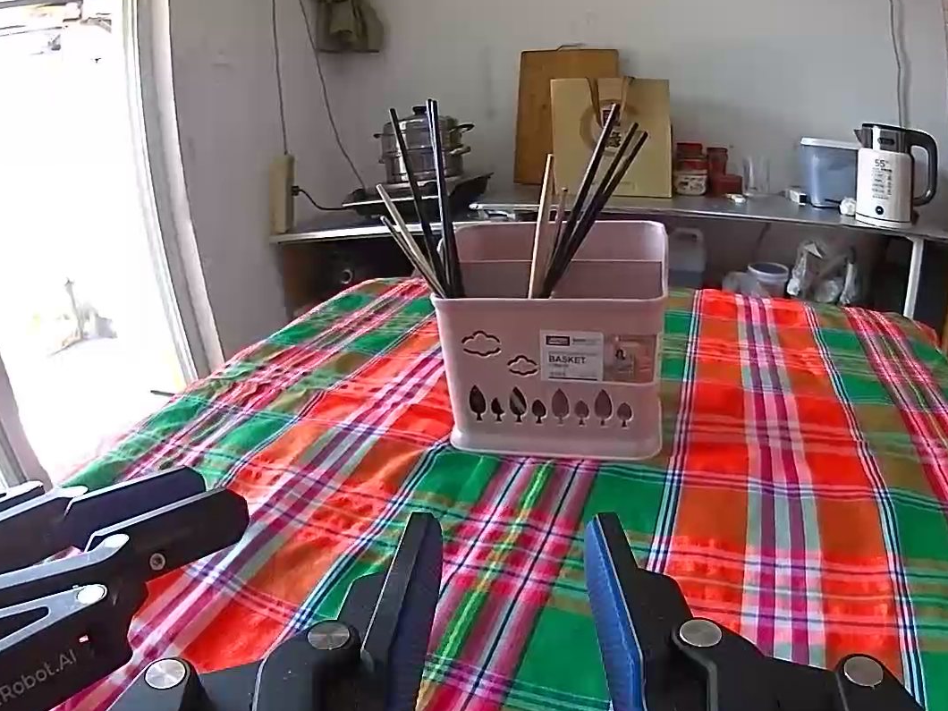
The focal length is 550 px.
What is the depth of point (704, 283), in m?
1.556
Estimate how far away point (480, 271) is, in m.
0.372
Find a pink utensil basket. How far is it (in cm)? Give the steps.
Location: (564, 375)
Opposite edges: (440, 339), (661, 339)
Size in pixels = 661 - 440 = 221 px
True size ≈ 13.9 cm
Depth = focal length × true size / size in pixels = 550 × 13.9 / 221 = 34.6 cm
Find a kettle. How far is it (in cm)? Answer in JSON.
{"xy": [887, 197], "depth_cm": 96.7}
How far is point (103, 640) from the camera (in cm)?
8.8
